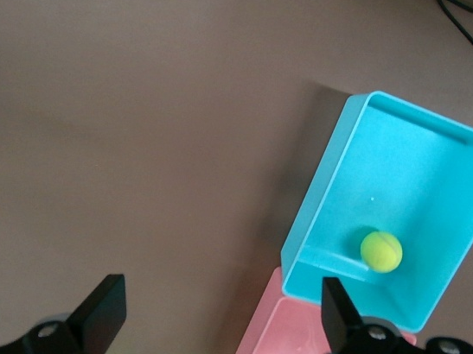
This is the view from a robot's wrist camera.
Test: the yellow-green tennis ball seen at <382, 250> width greater than 0.04 m?
Yep
What's the z-distance of the yellow-green tennis ball seen at <382, 250> from the camera (meters)? Digits only.
0.526
So how far is the yellow-green tennis ball seen at <382, 250> from the pink bin seen at <290, 334> (meters)? Digits only.
0.236
